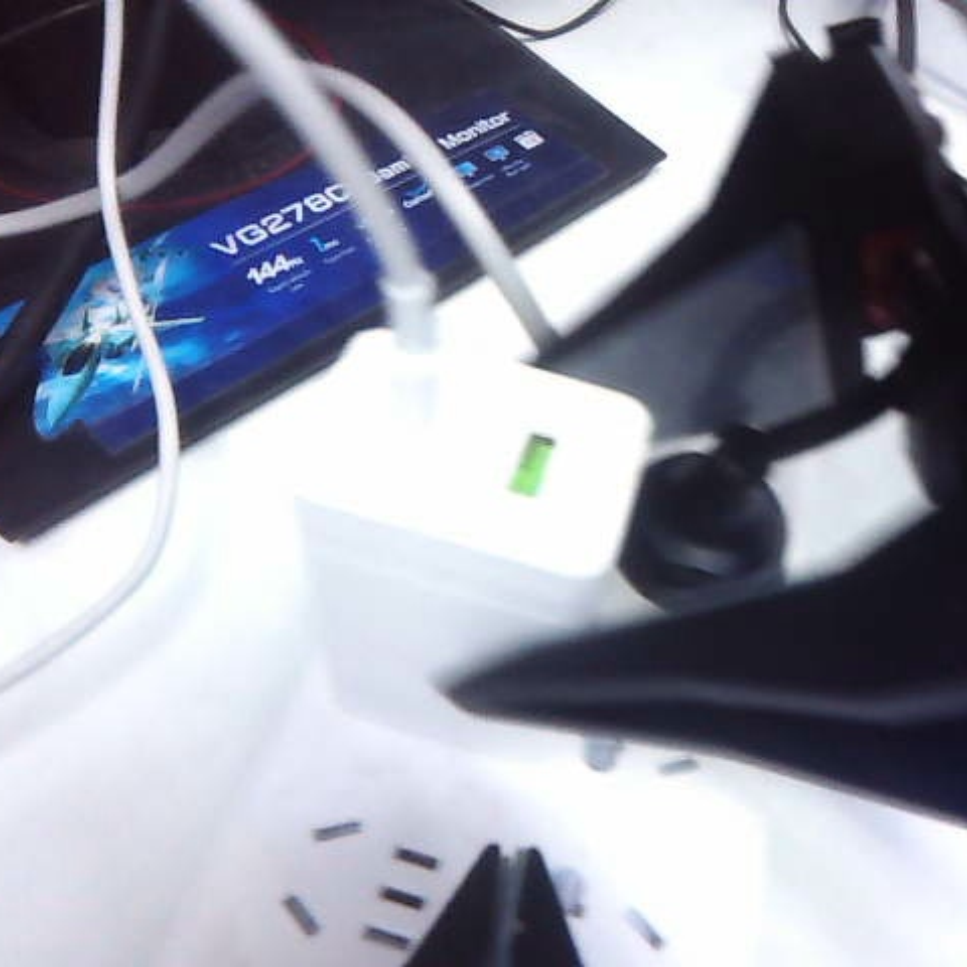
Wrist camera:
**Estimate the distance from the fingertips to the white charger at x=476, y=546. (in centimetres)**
3.8

